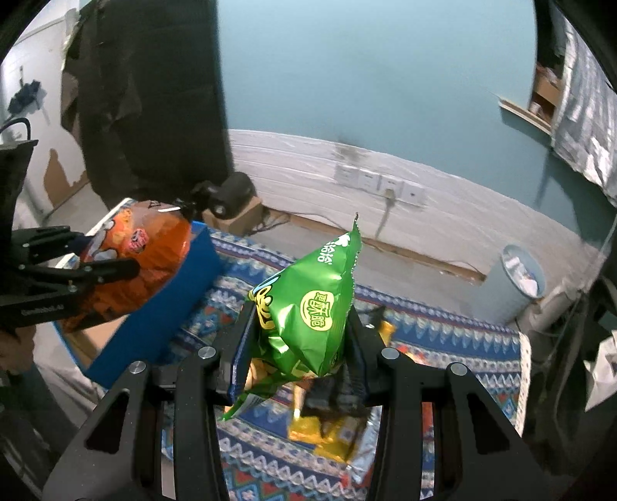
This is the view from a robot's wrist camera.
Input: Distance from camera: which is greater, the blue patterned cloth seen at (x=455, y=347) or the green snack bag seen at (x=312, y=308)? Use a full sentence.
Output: Checking the blue patterned cloth seen at (x=455, y=347) against the green snack bag seen at (x=312, y=308), the farther from the camera turns out to be the blue patterned cloth.
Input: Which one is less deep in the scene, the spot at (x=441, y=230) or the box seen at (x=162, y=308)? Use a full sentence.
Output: Looking at the spot at (x=441, y=230) and the box seen at (x=162, y=308), the camera sits closer to the box seen at (x=162, y=308).
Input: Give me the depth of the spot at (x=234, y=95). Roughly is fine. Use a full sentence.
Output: The spot at (x=234, y=95) has a depth from the camera of 31 in.
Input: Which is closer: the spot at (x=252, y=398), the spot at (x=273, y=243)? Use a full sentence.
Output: Between the spot at (x=273, y=243) and the spot at (x=252, y=398), the nearer to the camera turns out to be the spot at (x=252, y=398).
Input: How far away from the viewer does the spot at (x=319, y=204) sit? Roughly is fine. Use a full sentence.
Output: The camera sees the spot at (x=319, y=204) at a depth of 39 in.
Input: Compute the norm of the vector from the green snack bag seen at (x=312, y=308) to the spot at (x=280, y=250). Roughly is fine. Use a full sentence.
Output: From the green snack bag seen at (x=312, y=308) to the spot at (x=280, y=250) it is 36 in.
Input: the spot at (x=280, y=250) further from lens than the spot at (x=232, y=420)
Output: yes
